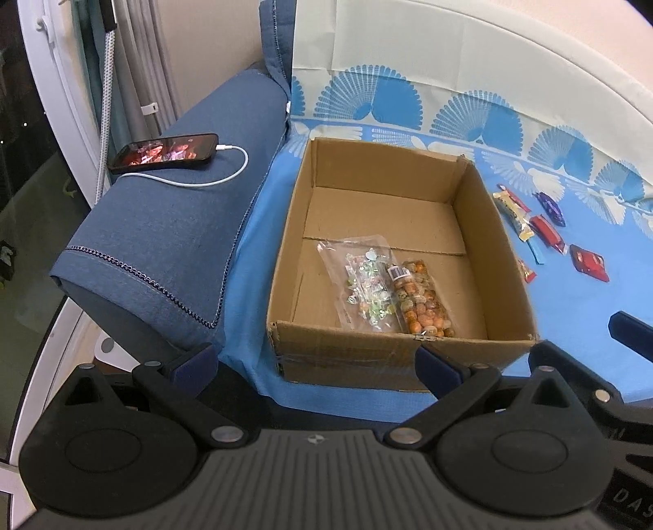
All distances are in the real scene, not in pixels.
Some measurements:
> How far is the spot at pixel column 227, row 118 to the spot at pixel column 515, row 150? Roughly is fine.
My estimate is 0.74 metres.
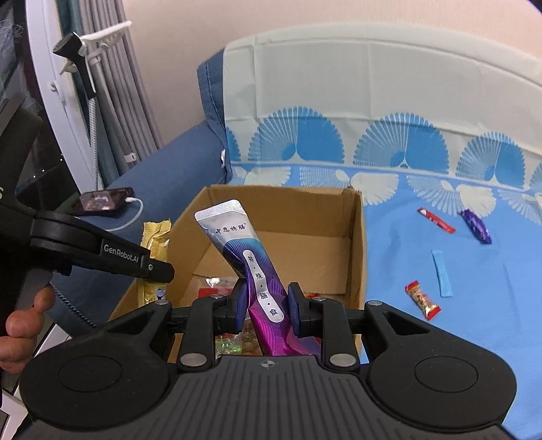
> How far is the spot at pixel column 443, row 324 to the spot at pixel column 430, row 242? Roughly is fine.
My estimate is 0.18 metres.
